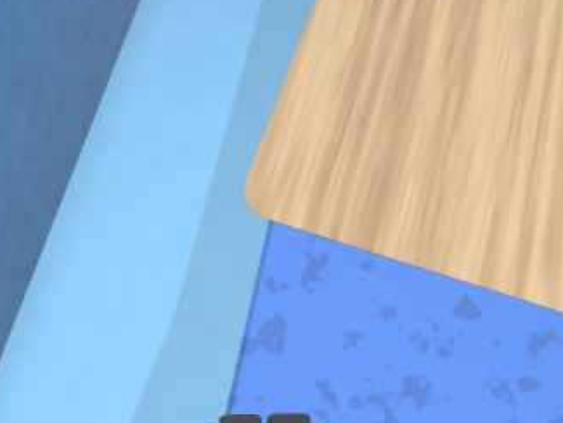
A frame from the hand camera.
> depth from camera for pixel (x=489, y=16)
[cm] Just the number.
29.8
> Which is further off, pixel (x=175, y=99) or pixel (x=489, y=117)?
pixel (x=175, y=99)
> How do pixel (x=520, y=267) and pixel (x=68, y=134) compare, which is closer to the camera?
pixel (x=520, y=267)
> Depth order question: does pixel (x=238, y=52) come after pixel (x=406, y=290) going away from the camera? Return a boolean.
True
> What's the distance between pixel (x=489, y=117) and pixel (x=68, y=134)? [cm] Just the number.
73.8
> how far is pixel (x=175, y=99) from pixel (x=489, y=16) in real life
[cm] Just the number.
76.7
> Please compute the straight-line distance between pixel (x=406, y=290) and pixel (x=520, y=267). [cm] Just the number.
4.3
